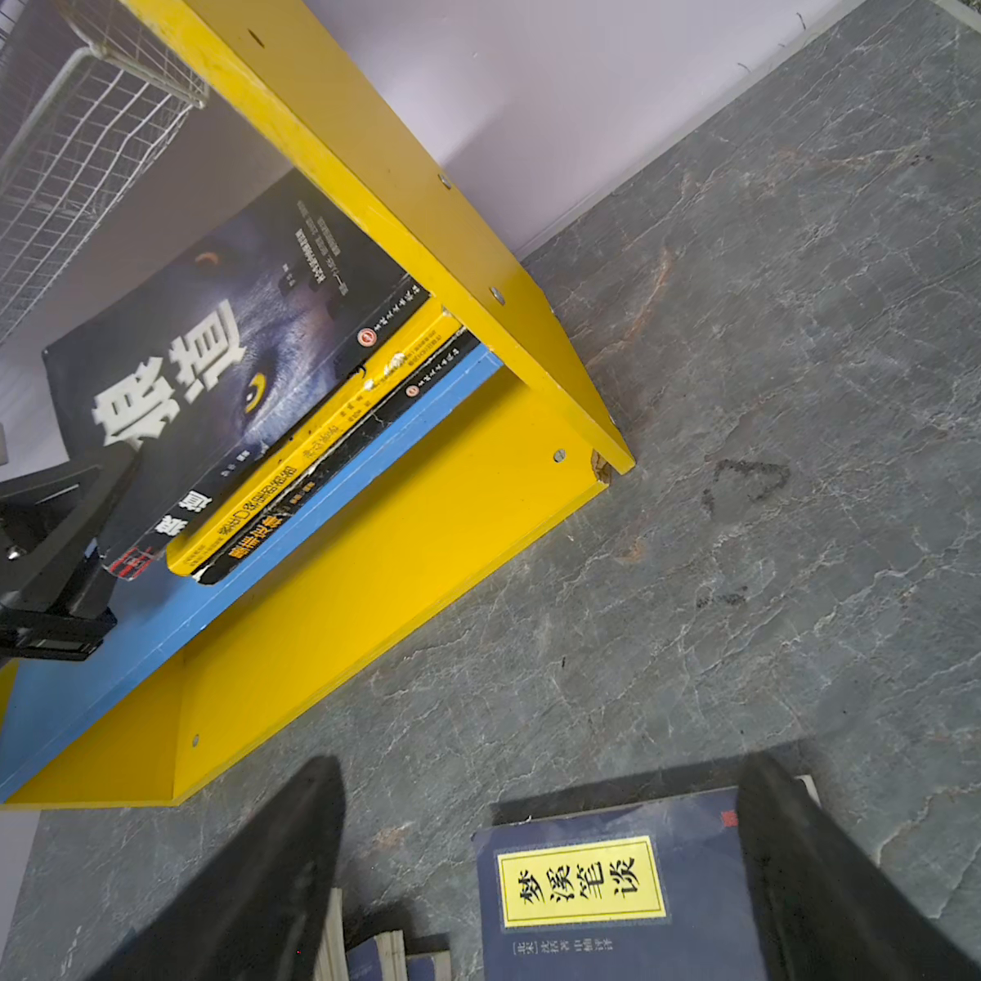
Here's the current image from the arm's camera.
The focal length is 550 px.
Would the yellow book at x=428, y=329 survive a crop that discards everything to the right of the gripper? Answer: yes
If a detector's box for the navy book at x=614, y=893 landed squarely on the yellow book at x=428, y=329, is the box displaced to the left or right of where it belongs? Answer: left
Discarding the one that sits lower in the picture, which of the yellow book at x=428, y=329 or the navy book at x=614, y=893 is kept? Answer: the yellow book
